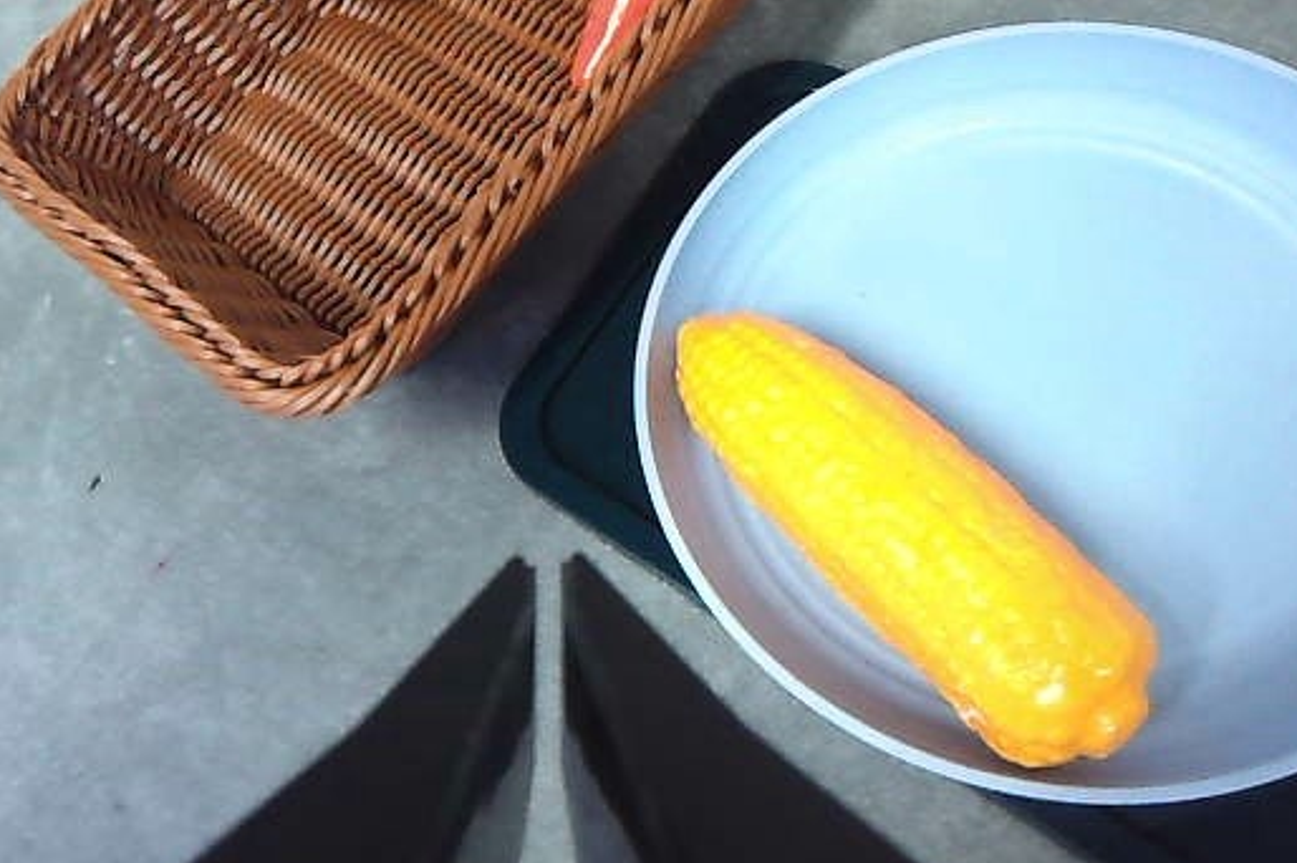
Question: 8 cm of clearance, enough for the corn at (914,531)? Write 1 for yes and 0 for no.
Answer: 1

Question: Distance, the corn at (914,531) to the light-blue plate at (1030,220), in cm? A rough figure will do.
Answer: 11

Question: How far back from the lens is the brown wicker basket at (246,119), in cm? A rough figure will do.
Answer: 42

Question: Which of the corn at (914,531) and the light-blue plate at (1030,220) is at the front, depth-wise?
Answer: corn

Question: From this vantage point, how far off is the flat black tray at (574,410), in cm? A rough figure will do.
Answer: 33

